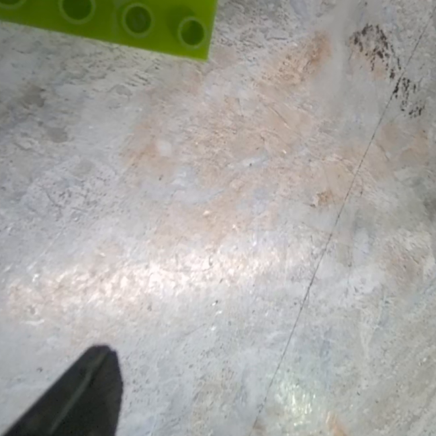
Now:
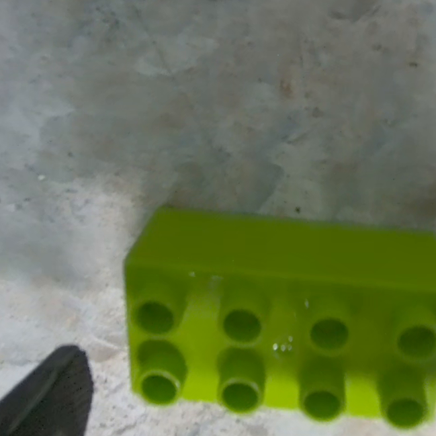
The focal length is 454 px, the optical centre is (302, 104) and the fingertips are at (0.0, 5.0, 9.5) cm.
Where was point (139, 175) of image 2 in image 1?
out of view
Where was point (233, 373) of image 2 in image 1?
out of view
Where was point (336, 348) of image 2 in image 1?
out of view
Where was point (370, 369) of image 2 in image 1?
[168, 10]
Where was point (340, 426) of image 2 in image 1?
[132, 127]
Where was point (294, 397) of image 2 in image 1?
[117, 19]
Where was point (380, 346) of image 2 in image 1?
out of view
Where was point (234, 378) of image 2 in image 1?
out of view
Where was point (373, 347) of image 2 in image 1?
out of view
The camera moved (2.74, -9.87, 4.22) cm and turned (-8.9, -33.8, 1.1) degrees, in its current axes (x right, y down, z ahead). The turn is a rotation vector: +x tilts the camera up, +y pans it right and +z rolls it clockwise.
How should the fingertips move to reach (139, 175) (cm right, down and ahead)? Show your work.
In image 1: out of view, so can't triangulate
Depth ≈ 10.2 cm
Right of the camera = (x - centre x) · depth / focal length = (139 - 302) · 10.2 / 454 = -3.7 cm
Down from the camera = (y - centre y) · depth / focal length = (175 - 104) · 10.2 / 454 = 1.6 cm
Offset = (right, down, depth) - fingertips = (-3.7, 1.6, 10.2) - (0.0, 5.0, 9.5) = (-3.7, -3.4, 0.7) cm
Would the fingertips close on that exact spot? no
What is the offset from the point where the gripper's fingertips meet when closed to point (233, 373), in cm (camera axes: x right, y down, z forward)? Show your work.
In image 1: out of view, so can't triangulate
Depth ≈ 9.3 cm
Right of the camera ≈ -1.4 cm
Down from the camera ≈ 5.1 cm
Offset = (right, down, depth) - fingertips = (-1.4, 5.1, 9.3) - (0.0, 5.0, 9.5) = (-1.4, 0.1, -0.2) cm
Would the fingertips close on that exact spot? yes
